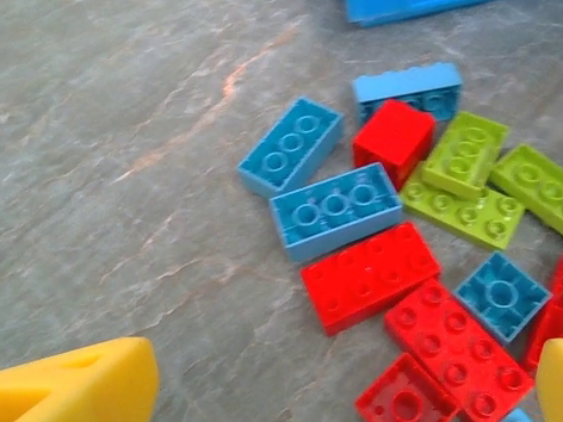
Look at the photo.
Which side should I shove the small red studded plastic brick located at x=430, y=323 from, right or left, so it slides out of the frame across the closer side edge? Left.
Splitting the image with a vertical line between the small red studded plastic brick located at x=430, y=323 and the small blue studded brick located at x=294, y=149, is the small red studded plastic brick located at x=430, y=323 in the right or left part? Right.
